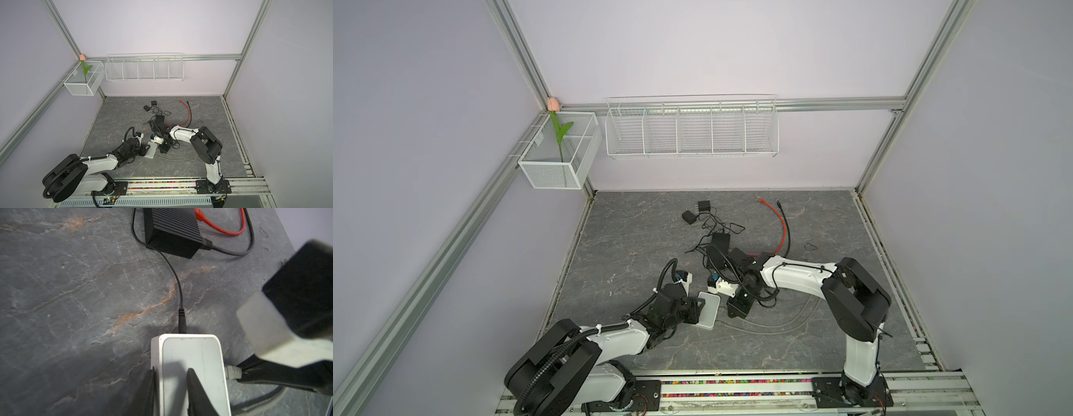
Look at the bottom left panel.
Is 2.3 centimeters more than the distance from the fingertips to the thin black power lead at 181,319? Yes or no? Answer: no
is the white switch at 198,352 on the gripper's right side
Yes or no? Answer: yes
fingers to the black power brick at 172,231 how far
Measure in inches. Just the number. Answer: 5.4
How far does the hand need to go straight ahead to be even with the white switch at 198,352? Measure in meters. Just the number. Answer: 0.014
